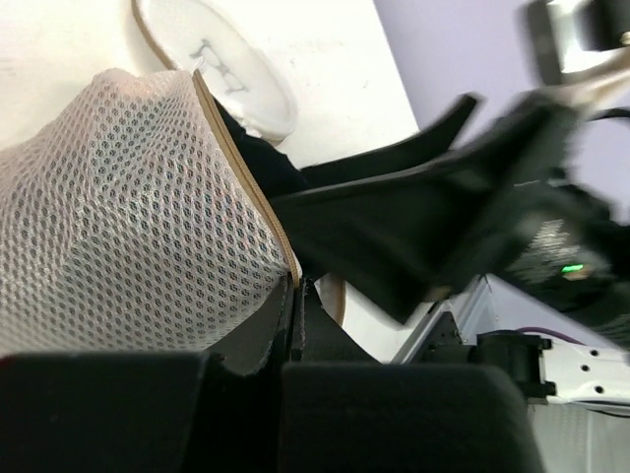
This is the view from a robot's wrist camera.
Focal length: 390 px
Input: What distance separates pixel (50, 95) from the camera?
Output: Its depth is about 9.8 in.
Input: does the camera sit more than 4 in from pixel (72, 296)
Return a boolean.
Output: true
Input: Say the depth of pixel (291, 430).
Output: Pixel (291, 430) sits about 1.2 in away.
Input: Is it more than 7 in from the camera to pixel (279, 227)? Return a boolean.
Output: false
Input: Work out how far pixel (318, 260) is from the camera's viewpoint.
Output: Depth: 6.5 in.
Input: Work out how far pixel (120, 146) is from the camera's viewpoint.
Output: Estimated at 5.6 in.
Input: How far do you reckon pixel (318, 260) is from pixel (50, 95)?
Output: About 8.7 in.
